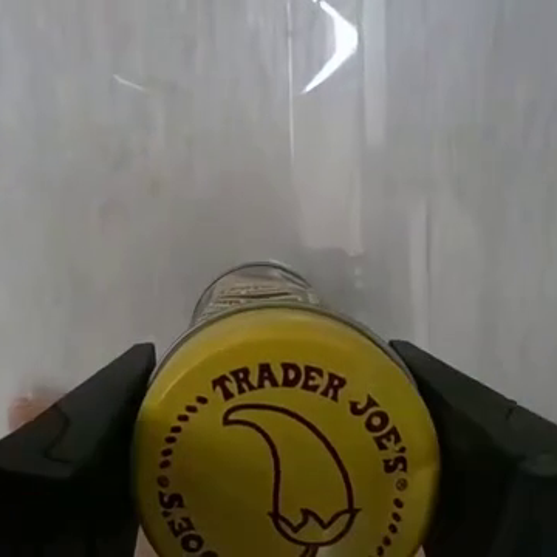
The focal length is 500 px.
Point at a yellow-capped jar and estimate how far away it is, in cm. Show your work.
Pixel: (287, 451)
Edge pixels: (141, 410), (426, 410)
Apparent size = 426 - 141 = 285 px
Physical size ≈ 4.1 cm
Depth = focal length × physical size / apparent size = 500 × 4.1 / 285 = 7.2 cm
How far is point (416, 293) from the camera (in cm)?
17.4
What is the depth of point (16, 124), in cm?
17.8
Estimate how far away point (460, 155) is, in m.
0.168
